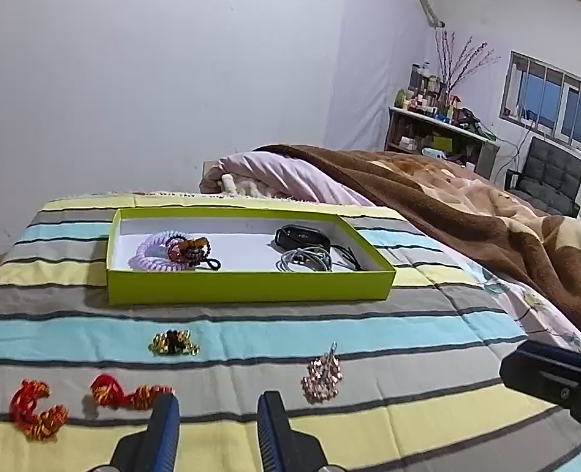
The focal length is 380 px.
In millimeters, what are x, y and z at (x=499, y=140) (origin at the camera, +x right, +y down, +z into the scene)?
(1536, -743, 2381)

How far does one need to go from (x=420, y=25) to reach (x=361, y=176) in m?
2.340

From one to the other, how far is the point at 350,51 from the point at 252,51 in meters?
0.735

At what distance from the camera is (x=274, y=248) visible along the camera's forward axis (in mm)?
441

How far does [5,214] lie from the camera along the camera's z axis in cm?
103.3

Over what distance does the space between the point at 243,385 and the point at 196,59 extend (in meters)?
1.442

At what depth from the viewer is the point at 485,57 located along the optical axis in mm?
2303

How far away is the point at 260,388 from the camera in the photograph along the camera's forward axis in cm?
24.0

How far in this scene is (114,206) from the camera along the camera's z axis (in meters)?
0.489

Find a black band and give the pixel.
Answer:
(299,237)

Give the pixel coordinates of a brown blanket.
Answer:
(529, 228)

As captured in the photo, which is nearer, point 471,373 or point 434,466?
point 434,466

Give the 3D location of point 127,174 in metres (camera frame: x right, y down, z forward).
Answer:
(-0.616, -0.257, 1.349)

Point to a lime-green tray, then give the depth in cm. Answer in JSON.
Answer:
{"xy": [250, 292], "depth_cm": 32.5}

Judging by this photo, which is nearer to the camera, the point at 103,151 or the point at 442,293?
the point at 442,293

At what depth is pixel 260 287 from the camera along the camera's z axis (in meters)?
0.325

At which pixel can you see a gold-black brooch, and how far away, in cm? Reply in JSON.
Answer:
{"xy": [174, 342], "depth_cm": 25.4}

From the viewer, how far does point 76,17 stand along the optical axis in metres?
0.977

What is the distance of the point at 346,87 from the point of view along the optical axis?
210.0 centimetres

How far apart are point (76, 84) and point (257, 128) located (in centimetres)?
86.4

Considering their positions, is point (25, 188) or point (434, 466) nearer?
point (434, 466)
